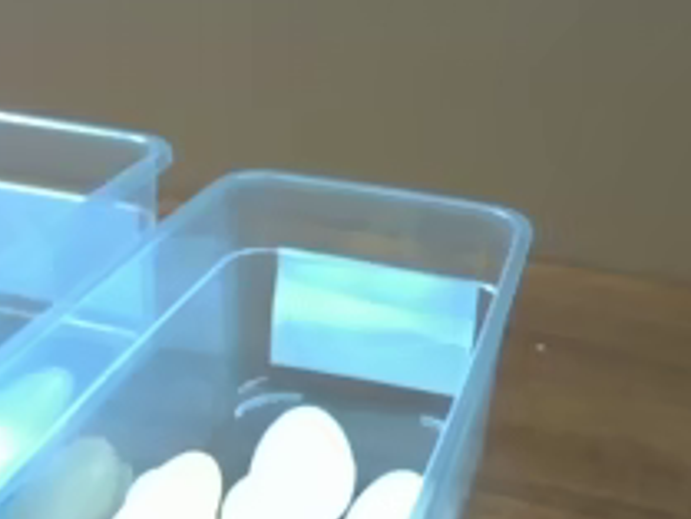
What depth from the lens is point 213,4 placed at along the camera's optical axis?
63.4cm

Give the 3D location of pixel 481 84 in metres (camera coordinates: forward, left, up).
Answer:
(0.601, -0.078, 0.099)

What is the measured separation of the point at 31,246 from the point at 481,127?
24.7cm

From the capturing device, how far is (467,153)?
2.042ft

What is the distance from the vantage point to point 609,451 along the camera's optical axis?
45.1 cm

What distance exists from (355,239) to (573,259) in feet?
0.71

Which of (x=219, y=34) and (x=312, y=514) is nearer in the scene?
(x=312, y=514)

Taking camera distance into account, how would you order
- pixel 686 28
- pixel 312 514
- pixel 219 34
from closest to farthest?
pixel 312 514, pixel 686 28, pixel 219 34

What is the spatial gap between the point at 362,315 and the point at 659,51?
0.757 ft

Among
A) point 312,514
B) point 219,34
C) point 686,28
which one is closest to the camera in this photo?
point 312,514

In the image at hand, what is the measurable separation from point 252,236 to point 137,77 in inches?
9.61

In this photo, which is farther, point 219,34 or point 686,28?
point 219,34

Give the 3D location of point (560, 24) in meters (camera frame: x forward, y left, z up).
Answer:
(0.572, -0.118, 0.127)

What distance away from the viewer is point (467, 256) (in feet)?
1.44

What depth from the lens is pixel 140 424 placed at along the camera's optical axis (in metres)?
0.46

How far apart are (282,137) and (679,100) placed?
0.23 m

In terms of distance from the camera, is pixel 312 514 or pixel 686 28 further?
pixel 686 28

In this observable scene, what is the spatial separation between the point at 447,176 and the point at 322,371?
194 millimetres

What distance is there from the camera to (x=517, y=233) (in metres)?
0.42

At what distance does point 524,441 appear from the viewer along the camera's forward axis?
458mm

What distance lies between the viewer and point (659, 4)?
0.55 metres

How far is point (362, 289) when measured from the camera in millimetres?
462

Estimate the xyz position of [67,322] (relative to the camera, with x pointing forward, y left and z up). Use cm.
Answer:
(42.3, 10.1, -2.4)
